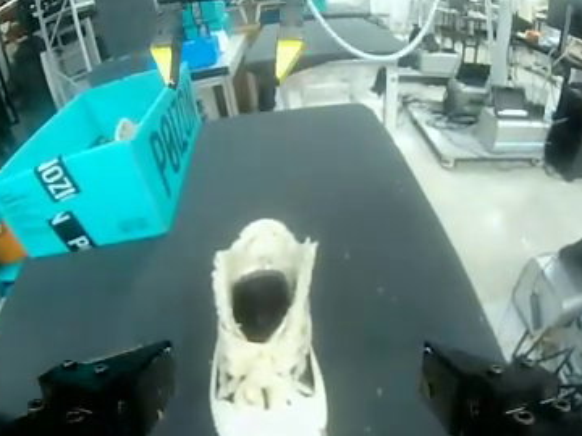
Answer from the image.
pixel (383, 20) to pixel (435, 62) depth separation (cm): 54
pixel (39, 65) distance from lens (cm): 294
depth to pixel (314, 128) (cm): 68
